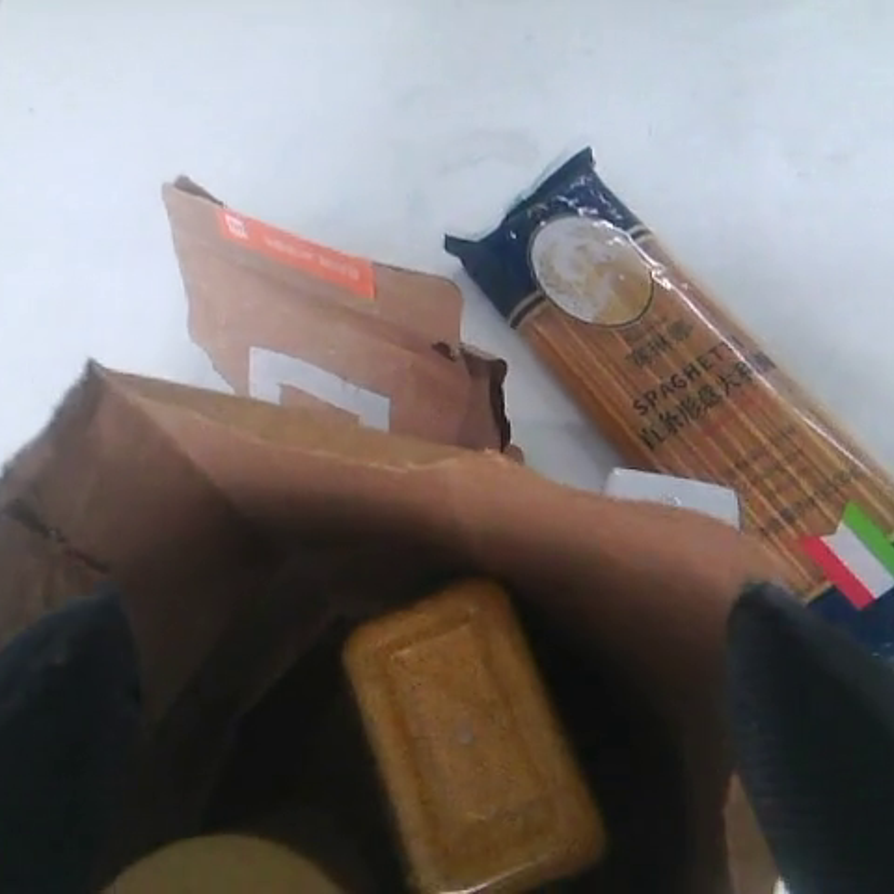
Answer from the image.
gripper translation to the round gold lid: 0.054 m to the left; 0.126 m down; 0.084 m forward
side offset from the fingertips to the brown-orange pouch: 0.035 m to the left
left or right from the fingertips to the yellow-grain bottle: Right
fingers to the brown-orange pouch forward along the gripper's axis: 0.231 m
jaw tip to the spaghetti packet distance: 0.331 m
